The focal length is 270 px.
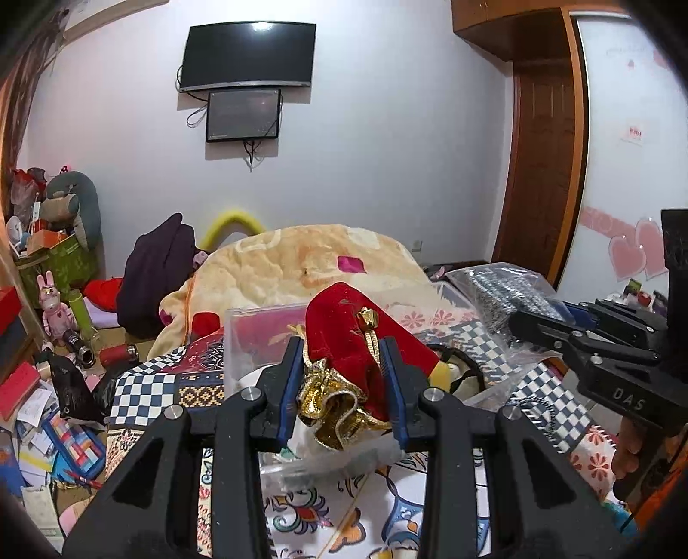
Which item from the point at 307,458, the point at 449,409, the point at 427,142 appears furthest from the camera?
the point at 427,142

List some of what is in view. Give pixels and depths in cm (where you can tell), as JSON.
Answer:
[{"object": "smaller screen", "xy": [243, 115], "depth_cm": 111.2}, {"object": "bed", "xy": [146, 387], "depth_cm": 21.2}, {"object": "heaped cream blanket", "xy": [301, 267], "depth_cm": 75.1}, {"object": "dark television", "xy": [247, 56]}, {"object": "clear plastic bin", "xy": [258, 336]}]

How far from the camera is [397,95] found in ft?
4.526

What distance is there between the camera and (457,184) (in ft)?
6.015

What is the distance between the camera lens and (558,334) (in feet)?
0.371

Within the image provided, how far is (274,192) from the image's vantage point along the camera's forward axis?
1.429 metres

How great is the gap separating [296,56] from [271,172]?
2.323 feet

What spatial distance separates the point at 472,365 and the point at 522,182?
87.68 inches

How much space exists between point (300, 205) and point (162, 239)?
0.919 metres

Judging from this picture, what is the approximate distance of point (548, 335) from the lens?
0.117 metres

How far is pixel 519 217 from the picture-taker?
6.028 ft

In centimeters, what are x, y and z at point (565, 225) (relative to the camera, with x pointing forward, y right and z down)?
(96.3, 110.7, -26.2)

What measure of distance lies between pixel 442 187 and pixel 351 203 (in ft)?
2.414

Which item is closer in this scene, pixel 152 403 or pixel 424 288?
pixel 152 403

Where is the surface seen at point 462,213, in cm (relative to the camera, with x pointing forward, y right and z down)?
(197.6, 96.4, -52.8)

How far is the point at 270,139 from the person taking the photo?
4.205ft

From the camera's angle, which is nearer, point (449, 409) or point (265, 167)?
point (449, 409)

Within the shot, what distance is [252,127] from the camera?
1161 mm
